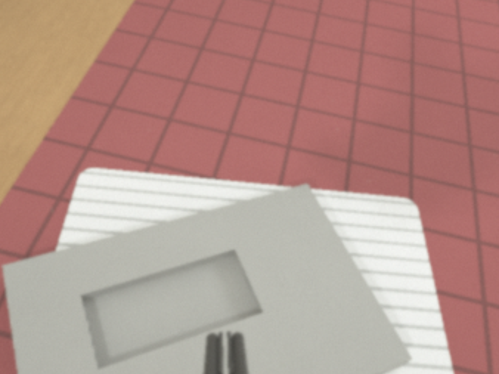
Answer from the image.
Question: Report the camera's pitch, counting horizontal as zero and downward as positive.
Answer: 51 degrees

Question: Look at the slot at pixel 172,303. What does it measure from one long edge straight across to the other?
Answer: 46 millimetres

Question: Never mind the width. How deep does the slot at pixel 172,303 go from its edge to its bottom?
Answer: 8 millimetres

